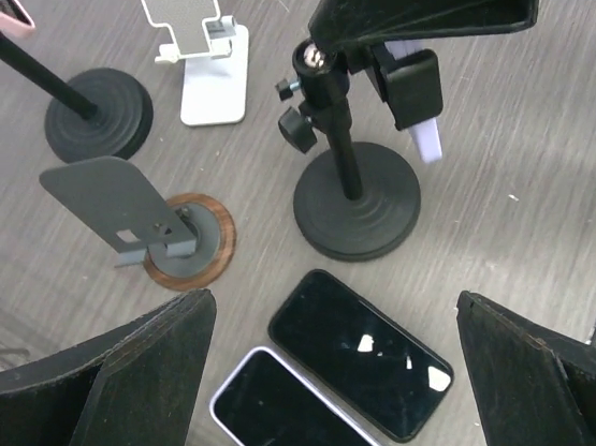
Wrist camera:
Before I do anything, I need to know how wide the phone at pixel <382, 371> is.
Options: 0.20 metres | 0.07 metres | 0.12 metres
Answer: 0.07 metres
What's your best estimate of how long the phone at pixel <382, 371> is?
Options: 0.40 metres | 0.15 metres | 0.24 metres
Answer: 0.15 metres
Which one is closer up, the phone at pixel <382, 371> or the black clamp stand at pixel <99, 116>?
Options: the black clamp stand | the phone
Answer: the phone
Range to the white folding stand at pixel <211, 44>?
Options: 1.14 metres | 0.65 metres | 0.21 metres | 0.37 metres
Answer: 0.37 metres
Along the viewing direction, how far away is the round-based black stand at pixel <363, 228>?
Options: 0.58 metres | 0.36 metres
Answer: 0.36 metres
